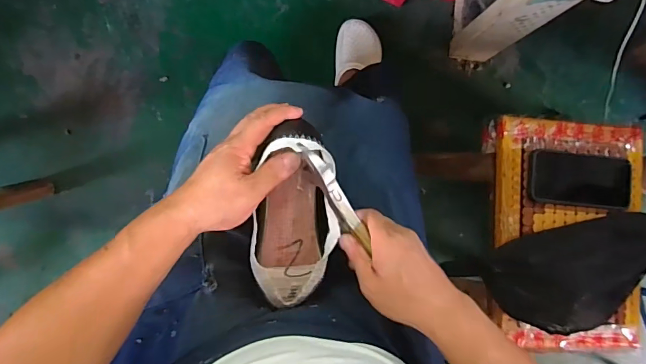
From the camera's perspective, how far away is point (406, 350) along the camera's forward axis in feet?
1.54

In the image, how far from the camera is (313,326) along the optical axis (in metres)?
0.47

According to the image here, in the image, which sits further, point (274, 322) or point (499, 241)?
point (499, 241)

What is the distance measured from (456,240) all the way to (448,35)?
0.54m

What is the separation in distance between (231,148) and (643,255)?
24.80 inches

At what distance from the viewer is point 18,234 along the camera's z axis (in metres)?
0.95

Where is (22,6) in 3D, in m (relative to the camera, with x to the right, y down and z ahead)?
(-0.692, -0.404, 0.979)

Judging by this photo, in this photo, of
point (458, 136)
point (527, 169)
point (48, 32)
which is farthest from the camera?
point (458, 136)

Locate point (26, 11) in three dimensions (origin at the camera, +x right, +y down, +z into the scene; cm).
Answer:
(-68.3, -39.3, 98.0)

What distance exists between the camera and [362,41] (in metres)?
1.00

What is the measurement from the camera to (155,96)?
1.01 metres

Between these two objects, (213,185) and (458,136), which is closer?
(213,185)

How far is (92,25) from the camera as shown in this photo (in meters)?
0.98

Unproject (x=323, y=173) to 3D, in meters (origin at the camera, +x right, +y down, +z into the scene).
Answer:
(0.000, -0.008, 0.381)

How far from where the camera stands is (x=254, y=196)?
382 mm

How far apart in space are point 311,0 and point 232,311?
859 mm

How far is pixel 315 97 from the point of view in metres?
0.59

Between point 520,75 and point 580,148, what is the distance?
0.61 metres

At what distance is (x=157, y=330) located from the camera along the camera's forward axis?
43.1 cm

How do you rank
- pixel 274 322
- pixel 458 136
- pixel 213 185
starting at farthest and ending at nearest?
1. pixel 458 136
2. pixel 274 322
3. pixel 213 185

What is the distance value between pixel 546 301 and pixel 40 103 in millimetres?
1082

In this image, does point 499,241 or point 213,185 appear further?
point 499,241

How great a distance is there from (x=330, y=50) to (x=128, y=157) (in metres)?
0.56
